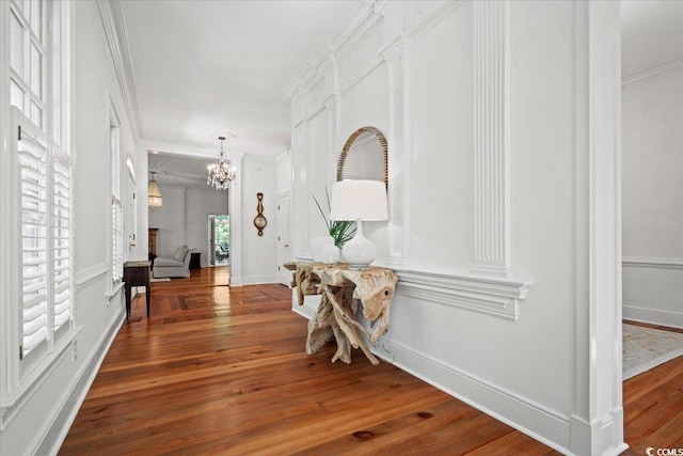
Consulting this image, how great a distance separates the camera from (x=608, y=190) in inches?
60.8

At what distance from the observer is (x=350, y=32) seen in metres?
3.16

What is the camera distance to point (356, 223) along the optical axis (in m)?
2.93

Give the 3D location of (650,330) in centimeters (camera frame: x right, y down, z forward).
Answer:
(301, 100, 348)

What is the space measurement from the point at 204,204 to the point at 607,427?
12.3m

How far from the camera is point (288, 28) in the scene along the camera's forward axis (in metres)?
3.18

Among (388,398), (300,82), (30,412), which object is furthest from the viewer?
(300,82)

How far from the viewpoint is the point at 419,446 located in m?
1.63

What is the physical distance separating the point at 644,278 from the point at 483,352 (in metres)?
3.13

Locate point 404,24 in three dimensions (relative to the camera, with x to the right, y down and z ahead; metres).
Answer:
(0.46, -1.47, 2.58)

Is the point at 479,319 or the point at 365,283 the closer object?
the point at 479,319

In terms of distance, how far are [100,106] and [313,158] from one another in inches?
79.8

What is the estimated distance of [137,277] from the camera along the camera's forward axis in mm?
4391

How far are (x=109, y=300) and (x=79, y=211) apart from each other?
143cm

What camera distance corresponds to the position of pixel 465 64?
6.98ft

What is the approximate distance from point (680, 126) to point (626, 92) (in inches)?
26.3

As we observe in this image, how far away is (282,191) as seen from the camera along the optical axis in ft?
24.7

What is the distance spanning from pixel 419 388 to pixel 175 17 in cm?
342

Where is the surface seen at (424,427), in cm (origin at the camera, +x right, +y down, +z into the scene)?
(41, 100, 179)

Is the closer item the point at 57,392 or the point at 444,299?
the point at 57,392

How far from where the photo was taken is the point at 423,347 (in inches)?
96.1

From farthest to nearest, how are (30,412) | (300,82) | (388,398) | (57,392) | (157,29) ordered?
(300,82)
(157,29)
(388,398)
(57,392)
(30,412)

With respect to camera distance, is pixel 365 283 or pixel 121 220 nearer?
pixel 365 283
